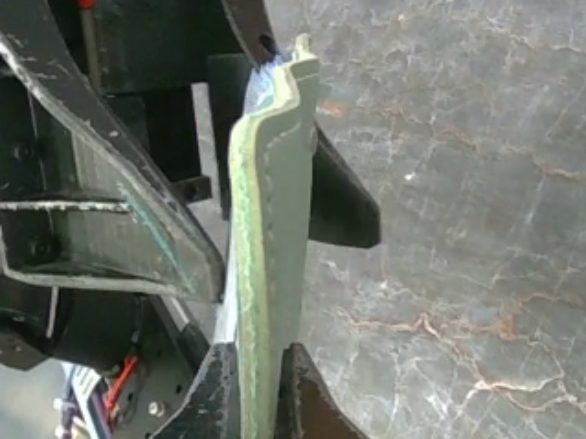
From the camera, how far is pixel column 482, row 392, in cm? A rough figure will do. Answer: 34 cm.
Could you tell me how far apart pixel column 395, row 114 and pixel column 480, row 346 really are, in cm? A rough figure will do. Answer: 15 cm.
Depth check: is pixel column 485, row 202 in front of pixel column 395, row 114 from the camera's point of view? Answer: Yes.
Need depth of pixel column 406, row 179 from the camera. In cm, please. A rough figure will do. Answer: 42 cm.
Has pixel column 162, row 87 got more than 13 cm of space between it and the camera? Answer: Yes.
